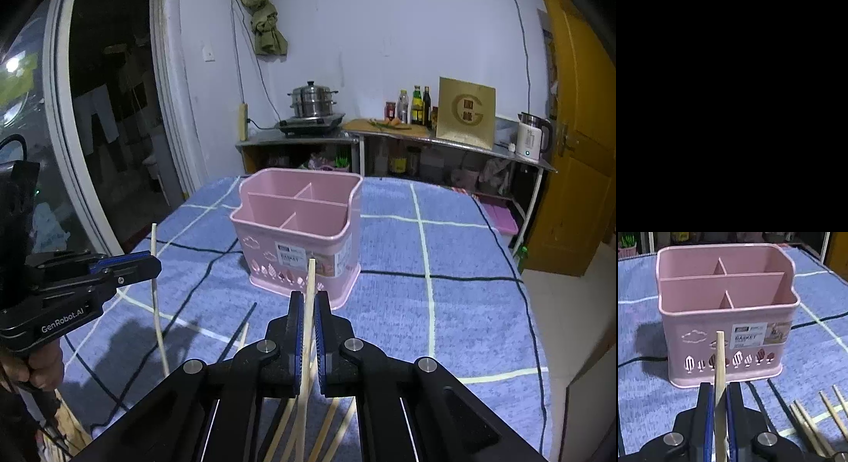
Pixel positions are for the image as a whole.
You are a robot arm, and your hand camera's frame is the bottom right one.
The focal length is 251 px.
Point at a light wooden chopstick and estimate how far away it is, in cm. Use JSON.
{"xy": [720, 366], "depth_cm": 13.0}
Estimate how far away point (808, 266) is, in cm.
58.2
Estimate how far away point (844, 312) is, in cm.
43.0
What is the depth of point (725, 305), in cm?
27.3
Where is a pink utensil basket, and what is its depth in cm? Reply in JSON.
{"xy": [727, 321], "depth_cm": 24.8}
